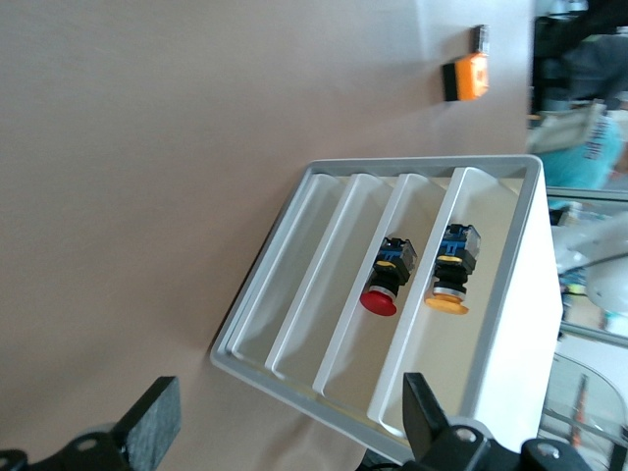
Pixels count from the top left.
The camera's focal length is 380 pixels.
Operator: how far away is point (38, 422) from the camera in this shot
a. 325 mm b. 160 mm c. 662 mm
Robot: a.
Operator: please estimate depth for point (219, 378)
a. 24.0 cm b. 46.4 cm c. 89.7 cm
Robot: b.
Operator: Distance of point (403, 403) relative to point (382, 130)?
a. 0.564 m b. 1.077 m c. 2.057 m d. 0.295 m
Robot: a.
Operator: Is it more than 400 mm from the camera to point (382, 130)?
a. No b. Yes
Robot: b.
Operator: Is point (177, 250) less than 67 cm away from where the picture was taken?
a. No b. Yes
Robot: b.
